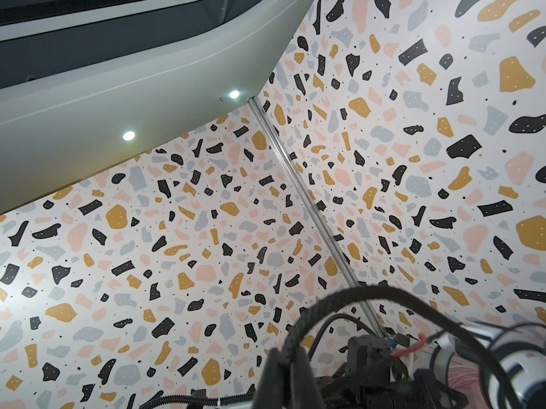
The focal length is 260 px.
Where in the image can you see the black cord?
(364, 290)

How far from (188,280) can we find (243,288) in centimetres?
17.1

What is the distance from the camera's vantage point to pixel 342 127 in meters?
0.705

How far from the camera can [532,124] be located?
390 mm

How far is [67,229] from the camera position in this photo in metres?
0.738

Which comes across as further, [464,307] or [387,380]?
[464,307]

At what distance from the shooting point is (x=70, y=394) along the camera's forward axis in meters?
0.663

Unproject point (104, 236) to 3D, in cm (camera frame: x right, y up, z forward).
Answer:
(-46.8, -8.5, 76.3)

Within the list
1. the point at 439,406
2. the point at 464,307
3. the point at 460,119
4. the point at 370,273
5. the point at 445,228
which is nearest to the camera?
the point at 439,406

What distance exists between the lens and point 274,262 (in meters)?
0.902

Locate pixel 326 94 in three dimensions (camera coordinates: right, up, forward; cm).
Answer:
(14.4, 27.3, 70.1)

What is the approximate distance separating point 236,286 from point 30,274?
1.708 feet

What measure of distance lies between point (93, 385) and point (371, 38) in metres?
1.007

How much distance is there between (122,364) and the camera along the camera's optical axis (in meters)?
0.712

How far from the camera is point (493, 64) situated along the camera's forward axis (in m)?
0.401

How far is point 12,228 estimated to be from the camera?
0.699 m

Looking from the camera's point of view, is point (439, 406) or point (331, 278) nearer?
point (439, 406)

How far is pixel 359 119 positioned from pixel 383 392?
21.47 inches
